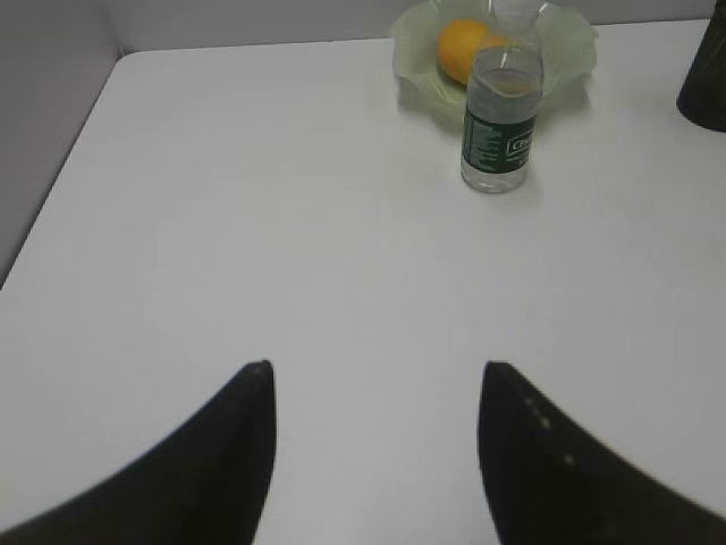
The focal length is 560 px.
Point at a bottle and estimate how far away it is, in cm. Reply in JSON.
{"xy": [507, 73], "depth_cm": 42.3}
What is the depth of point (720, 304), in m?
0.410
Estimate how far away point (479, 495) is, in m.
0.330
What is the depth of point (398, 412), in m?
0.368
